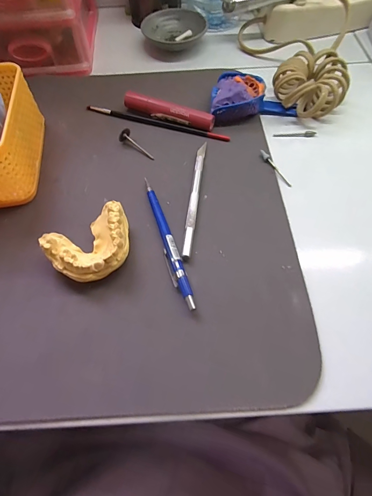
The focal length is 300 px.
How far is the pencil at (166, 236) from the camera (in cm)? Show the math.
Edges: (146, 179), (190, 310)
True size across the view ~ 11.9 cm
Size in the image = sqrt((190 - 146)**2 + (310 - 179)**2) = 138 px
Distance = focal length * true size / size in the image = 300 * 11.9 / 138 = 25.9 cm
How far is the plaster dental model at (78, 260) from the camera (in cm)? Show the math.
Edges: (47, 258), (127, 217)
True size across the view ~ 7.3 cm
Size in the image = sqrt((127 - 47)**2 + (258 - 217)**2) = 90 px
Distance = focal length * true size / size in the image = 300 * 7.3 / 90 = 24.3 cm
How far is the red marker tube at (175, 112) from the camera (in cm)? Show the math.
Edges: (124, 99), (213, 123)
True size across the view ~ 10.4 cm
Size in the image = sqrt((213 - 124)**2 + (123 - 99)**2) = 92 px
Distance = focal length * true size / size in the image = 300 * 10.4 / 92 = 33.9 cm
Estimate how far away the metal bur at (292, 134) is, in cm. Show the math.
Edges: (273, 134), (316, 134)
True size across the view ~ 4.7 cm
Size in the image = 316 - 273 = 43 px
Distance = focal length * true size / size in the image = 300 * 4.7 / 43 = 32.8 cm
